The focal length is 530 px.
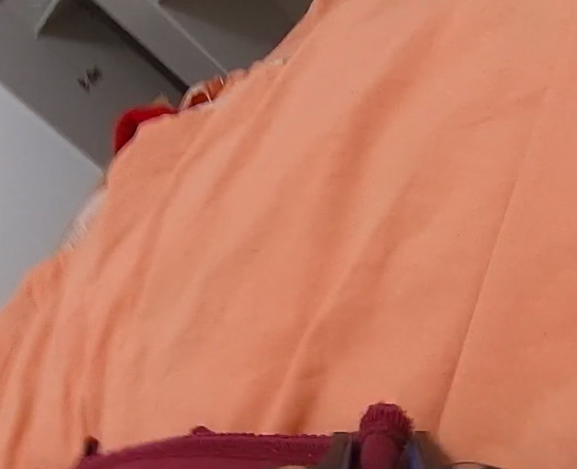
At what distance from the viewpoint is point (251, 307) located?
0.954 ft

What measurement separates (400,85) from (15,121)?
2.042m

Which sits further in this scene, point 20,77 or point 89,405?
point 20,77

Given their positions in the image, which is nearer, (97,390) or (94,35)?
(97,390)

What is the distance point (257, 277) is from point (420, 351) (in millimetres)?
133

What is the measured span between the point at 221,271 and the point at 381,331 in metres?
0.151

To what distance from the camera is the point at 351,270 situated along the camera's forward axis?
0.814 ft

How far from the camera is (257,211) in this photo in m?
0.348

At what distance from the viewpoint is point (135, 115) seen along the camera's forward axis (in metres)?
1.252

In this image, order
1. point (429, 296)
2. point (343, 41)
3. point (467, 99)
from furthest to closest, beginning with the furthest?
point (343, 41)
point (467, 99)
point (429, 296)

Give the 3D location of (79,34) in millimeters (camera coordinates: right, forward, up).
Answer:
(-996, 2225, 955)

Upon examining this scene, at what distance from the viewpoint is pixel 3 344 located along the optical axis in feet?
2.596

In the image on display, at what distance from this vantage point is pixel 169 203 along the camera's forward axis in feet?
1.588

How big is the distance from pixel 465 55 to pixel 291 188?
0.132 meters

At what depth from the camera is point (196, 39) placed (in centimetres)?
186.0

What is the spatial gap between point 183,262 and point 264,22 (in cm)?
199.5

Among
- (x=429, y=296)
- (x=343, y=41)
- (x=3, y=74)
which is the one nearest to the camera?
(x=429, y=296)

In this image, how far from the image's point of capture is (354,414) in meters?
0.198

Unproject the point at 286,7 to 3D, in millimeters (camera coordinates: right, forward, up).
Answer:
(-45, 2284, 1044)

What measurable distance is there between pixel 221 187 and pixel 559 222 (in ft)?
0.973

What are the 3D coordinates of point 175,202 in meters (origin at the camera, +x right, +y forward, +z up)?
(-0.102, 0.474, 0.031)

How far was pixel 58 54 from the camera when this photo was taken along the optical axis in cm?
212.5

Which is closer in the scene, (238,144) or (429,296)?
(429,296)
